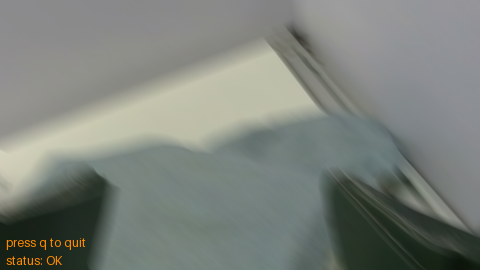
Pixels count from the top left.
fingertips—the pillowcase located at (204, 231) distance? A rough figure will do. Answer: ~14 inches
